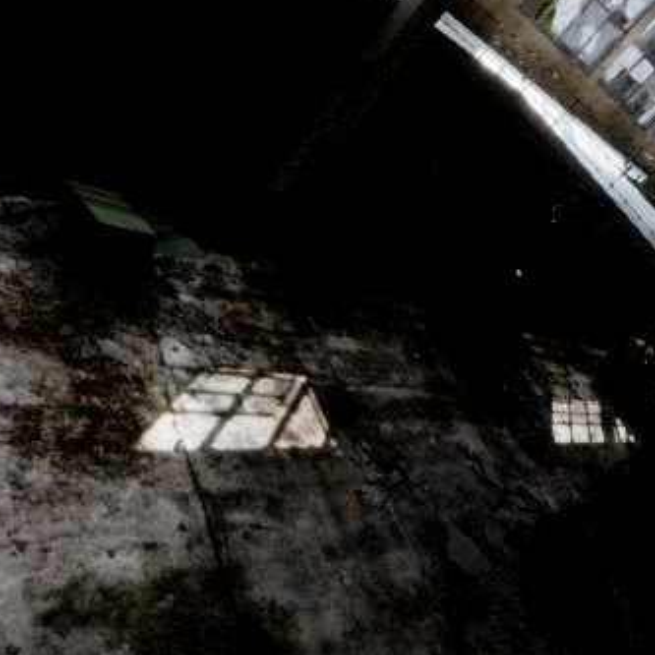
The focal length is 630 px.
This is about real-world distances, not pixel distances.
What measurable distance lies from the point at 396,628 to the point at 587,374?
38.6 feet

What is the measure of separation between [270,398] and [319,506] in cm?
161

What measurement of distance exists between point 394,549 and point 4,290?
5.41 meters

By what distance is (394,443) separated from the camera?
9326 millimetres

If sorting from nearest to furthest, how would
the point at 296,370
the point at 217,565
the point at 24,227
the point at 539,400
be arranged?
1. the point at 217,565
2. the point at 24,227
3. the point at 296,370
4. the point at 539,400

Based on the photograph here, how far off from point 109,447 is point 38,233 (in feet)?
9.60

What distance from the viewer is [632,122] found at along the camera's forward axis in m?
18.9

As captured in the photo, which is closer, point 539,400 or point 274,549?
point 274,549

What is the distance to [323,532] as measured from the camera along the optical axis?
7339 mm

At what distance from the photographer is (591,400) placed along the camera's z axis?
15564 millimetres

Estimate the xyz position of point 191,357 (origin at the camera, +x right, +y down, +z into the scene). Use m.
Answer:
(-1.67, 0.40, 8.05)

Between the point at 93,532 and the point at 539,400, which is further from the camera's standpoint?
the point at 539,400

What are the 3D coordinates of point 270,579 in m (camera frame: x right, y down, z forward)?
(-0.58, 2.64, 6.48)

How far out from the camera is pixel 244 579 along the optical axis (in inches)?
248

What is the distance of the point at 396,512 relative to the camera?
832 cm

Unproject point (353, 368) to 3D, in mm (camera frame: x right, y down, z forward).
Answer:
(436, 688, 10030)

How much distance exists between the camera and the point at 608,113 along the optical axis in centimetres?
1817

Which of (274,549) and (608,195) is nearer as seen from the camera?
(274,549)

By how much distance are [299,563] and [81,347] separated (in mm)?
3375

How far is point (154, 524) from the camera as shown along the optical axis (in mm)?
6165

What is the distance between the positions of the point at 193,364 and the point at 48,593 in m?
3.31

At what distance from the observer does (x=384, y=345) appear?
36.5ft

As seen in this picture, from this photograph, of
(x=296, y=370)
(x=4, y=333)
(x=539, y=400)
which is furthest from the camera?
(x=539, y=400)
